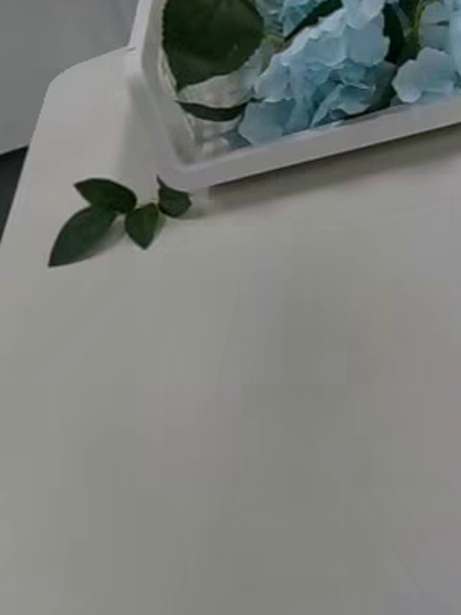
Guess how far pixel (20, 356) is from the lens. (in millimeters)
497 millimeters
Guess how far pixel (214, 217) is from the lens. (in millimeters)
557 millimeters
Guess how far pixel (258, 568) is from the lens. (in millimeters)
321 millimeters
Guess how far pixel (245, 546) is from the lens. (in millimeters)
331 millimeters
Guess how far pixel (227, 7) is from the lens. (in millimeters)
592 millimeters
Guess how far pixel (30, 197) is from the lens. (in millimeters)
678 millimeters
